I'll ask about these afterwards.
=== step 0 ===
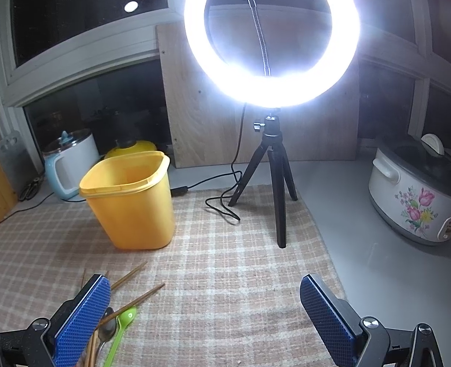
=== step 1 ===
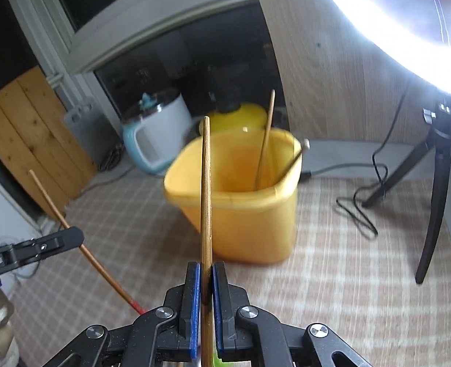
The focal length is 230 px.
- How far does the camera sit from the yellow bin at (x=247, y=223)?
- approx. 8.5 in
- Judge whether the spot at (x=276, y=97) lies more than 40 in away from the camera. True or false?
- false
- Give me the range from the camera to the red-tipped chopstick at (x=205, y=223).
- approx. 5.1 in
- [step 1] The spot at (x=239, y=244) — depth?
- approx. 10.1 in
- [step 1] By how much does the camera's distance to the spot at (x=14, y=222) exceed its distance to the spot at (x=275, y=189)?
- approx. 8.7 in
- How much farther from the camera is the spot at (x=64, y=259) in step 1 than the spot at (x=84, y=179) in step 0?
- 3.4 in
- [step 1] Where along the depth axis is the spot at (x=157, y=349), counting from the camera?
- approx. 2.2 in
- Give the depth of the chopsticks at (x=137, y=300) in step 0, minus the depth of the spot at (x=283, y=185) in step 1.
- 3.1 in
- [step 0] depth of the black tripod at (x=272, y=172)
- approx. 13.6 in
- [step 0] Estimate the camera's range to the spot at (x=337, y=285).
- approx. 11.0 in
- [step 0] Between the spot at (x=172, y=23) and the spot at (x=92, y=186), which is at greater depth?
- the spot at (x=172, y=23)
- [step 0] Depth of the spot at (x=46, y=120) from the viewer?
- approx. 24.3 in
